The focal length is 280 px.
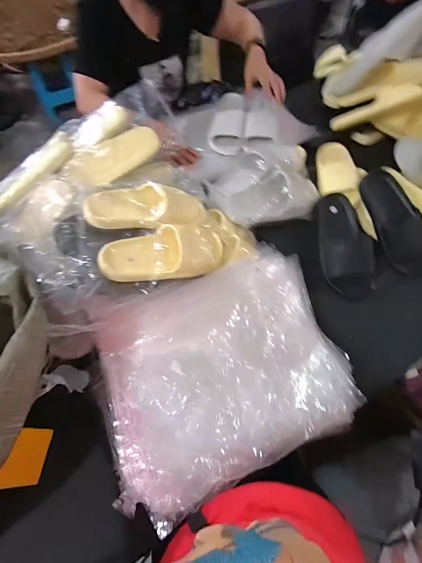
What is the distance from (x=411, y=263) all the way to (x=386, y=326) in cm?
16.9

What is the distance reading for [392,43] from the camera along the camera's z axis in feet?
2.56

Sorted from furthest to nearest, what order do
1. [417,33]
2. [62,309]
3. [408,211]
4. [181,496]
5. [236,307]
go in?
1. [417,33]
2. [408,211]
3. [236,307]
4. [62,309]
5. [181,496]

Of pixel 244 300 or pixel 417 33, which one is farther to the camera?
pixel 417 33

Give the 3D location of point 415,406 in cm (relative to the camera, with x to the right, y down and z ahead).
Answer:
(47.4, 29.0, 64.8)

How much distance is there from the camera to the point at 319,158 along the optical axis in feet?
2.81

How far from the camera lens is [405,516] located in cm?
62.8

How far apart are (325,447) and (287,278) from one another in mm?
565

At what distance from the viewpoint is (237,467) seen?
425mm

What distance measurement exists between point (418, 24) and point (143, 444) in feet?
3.93

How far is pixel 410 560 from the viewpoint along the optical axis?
0.57 meters

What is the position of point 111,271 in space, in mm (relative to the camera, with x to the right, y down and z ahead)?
(-180, -17, 504)

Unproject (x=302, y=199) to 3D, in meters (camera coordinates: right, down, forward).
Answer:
(0.230, -0.207, 0.703)

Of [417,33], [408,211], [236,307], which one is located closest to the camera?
[236,307]

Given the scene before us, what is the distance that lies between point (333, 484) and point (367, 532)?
10.9cm

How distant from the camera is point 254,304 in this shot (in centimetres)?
55.5

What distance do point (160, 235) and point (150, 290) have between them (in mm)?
110

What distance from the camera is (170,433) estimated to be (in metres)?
0.46

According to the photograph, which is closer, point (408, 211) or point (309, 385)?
point (309, 385)

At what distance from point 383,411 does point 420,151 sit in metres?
0.70

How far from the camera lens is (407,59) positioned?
77.4 centimetres

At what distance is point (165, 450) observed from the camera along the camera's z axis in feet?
1.46

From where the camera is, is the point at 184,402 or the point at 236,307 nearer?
the point at 184,402
